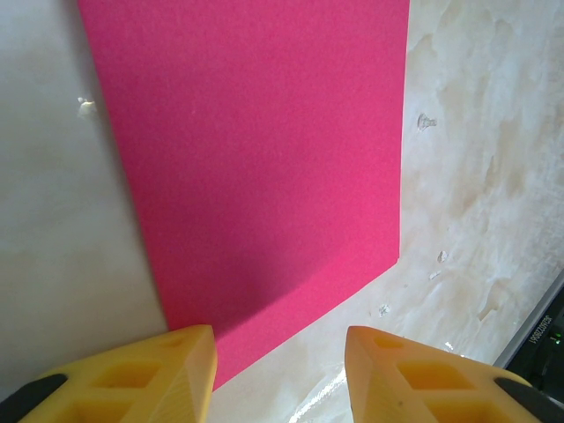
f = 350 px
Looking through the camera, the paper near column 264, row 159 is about 0.095 m away.
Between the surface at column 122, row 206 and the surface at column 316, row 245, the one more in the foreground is the surface at column 122, row 206.
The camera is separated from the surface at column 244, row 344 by 0.103 m.
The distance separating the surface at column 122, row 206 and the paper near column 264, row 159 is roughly 0.039 m.
